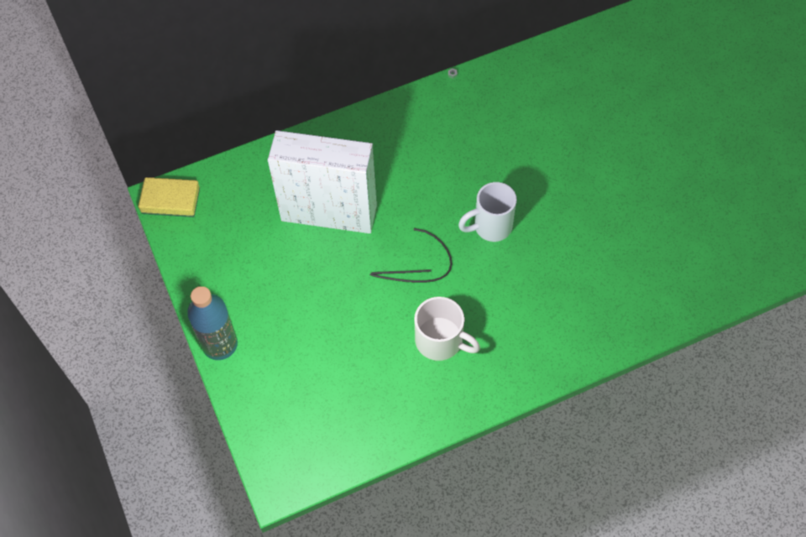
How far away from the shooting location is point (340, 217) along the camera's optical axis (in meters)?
1.97

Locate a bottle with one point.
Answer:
(211,325)

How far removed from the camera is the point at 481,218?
6.386 ft

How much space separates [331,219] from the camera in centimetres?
198.4

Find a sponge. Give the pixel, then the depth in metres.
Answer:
(169,197), 2.017 metres

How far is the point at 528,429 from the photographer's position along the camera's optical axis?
2686 millimetres

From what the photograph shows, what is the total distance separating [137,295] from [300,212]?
3.389ft

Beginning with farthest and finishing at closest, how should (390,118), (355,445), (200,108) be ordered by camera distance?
(200,108)
(390,118)
(355,445)

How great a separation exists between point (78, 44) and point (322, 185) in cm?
66.2

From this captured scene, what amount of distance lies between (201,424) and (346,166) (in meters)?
1.10

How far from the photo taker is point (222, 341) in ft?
6.04

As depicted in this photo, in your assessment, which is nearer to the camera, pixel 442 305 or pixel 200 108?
pixel 442 305

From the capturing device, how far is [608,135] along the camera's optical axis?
2.10 m

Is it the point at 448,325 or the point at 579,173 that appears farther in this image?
the point at 579,173

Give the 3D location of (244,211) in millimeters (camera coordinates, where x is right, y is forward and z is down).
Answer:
(-287, 2032, -104)

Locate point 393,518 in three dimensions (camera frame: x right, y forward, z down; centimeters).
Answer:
(-2.2, 258.9, 57.8)

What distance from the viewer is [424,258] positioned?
198.0 centimetres

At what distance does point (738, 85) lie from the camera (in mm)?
2146

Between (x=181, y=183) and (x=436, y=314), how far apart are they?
1.730ft
